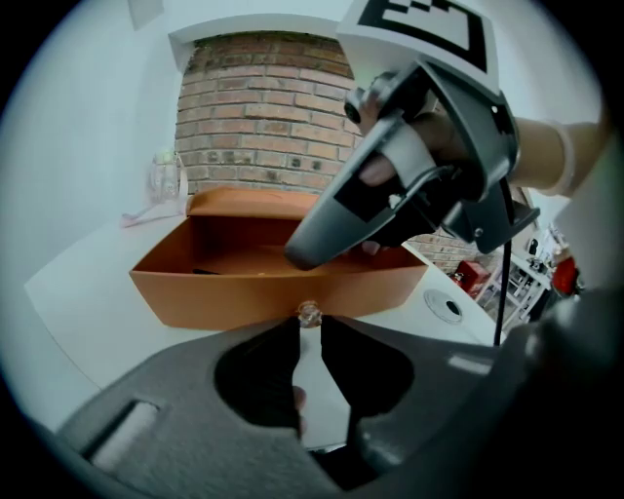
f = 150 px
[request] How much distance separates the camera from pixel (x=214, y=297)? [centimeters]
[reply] 8.4 centimeters
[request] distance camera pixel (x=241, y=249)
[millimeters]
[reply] 208 millimeters
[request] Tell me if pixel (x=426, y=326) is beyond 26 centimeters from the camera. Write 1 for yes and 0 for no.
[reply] 0
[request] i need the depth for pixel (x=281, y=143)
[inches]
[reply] 18.3 inches
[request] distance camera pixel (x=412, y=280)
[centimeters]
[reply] 12.9 centimeters
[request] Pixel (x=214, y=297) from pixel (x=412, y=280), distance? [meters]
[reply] 0.172 meters
